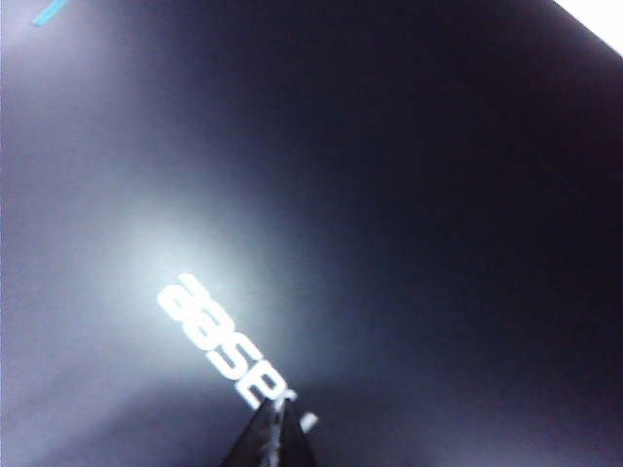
Say the depth of pixel (253, 452). Reply in plain English. 78 millimetres.
